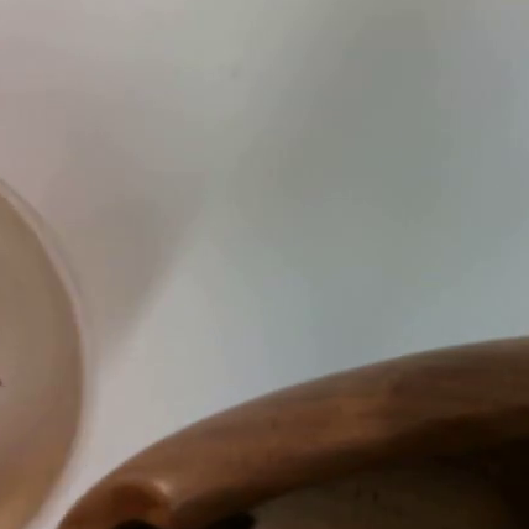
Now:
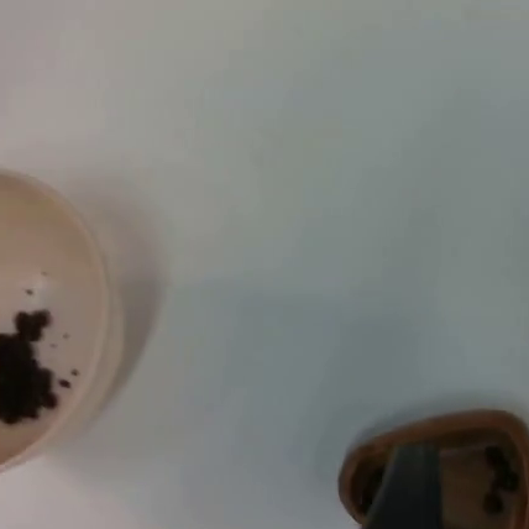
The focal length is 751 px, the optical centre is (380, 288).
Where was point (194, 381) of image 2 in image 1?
[104, 332]
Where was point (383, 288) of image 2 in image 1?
[337, 266]
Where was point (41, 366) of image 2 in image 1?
out of view
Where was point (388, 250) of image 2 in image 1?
[350, 223]
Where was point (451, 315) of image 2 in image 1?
[404, 310]
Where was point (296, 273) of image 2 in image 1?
[241, 229]
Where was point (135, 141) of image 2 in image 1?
[61, 16]
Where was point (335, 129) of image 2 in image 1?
[314, 62]
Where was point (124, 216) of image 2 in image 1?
[37, 113]
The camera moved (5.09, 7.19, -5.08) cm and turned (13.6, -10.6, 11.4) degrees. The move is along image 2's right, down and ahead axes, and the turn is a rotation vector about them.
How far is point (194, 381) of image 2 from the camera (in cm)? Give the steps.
Match in image 1: (104, 332)
Lens distortion: small
Corrected for the turn = (104, 332) rotated by (-13.6, 10.6, -11.4) degrees = (275, 551)
Parallax in y = 551 − 381 = 170 px
Pixels from centre = 551 − 288 = 263 px
Depth = (focal length × move down − pixels from centre × move ahead) / parallax = (751 × 7.19 − 263 × (-5.08)) / 170 = (5399.69 − (-1336.04)) / 170 = 6735.73 / 170 = 39.6 cm
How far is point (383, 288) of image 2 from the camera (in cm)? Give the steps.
Match in image 1: (337, 266)
Lens distortion: small
Corrected for the turn = (337, 266) rotated by (-13.6, 10.6, -11.4) degrees = (491, 441)
Parallax in y = 441 − 288 = 153 px
Pixels from centre = 441 − 288 = 153 px
Depth = (focal length × move down − pixels from centre × move ahead) / parallax = (751 × 7.19 − 153 × (-5.08)) / 153 = (5399.69 − (-777.24)) / 153 = 6176.93 / 153 = 40.4 cm
